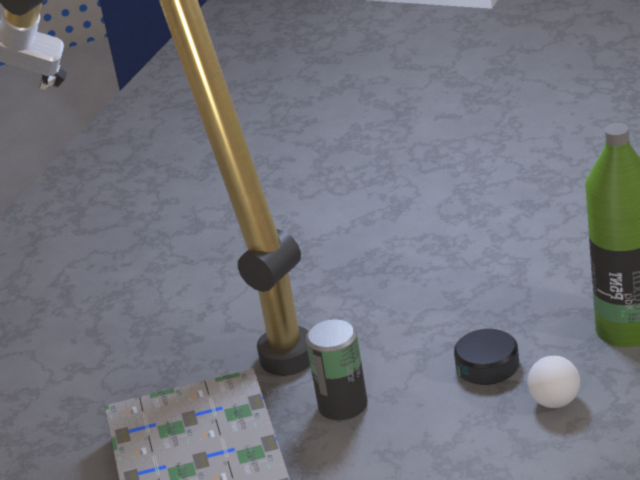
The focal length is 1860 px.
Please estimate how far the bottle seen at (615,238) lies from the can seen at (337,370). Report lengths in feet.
1.3
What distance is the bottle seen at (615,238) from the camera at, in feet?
7.8
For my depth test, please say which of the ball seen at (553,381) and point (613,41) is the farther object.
point (613,41)
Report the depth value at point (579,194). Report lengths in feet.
9.2
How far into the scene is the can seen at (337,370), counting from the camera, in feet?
7.8
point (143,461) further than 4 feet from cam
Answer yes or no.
Yes
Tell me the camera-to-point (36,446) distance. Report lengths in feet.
8.1
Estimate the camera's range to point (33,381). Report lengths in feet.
8.5
